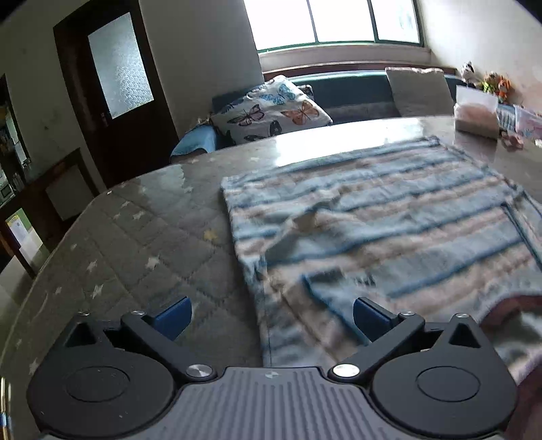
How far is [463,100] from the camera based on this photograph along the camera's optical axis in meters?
0.401

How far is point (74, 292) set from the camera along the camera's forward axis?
0.252 meters

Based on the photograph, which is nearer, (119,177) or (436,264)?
(436,264)

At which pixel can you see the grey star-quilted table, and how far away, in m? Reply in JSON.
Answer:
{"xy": [128, 244], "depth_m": 0.313}

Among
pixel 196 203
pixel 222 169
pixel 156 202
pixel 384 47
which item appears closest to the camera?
pixel 196 203

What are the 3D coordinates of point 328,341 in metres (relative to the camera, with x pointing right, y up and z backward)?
(0.037, -0.069, -0.154)

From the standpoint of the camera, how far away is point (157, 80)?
4.925ft

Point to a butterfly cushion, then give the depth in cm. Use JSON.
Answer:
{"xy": [271, 109], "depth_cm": 136.9}

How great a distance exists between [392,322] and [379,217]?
18.1 cm

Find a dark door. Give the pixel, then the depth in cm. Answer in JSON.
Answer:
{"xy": [115, 81], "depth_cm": 164.2}

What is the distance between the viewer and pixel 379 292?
17.7 cm

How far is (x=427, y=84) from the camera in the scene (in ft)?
4.624

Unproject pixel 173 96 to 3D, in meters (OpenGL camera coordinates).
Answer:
(-0.761, 1.084, -1.592)

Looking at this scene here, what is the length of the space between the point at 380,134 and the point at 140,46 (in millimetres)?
1992

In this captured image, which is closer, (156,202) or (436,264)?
(436,264)

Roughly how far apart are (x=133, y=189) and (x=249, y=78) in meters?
1.565

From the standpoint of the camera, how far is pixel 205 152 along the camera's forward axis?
1.127 meters

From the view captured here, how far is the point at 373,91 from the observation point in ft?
5.156

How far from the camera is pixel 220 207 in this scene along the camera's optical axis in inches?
13.24

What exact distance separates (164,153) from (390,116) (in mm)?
1918
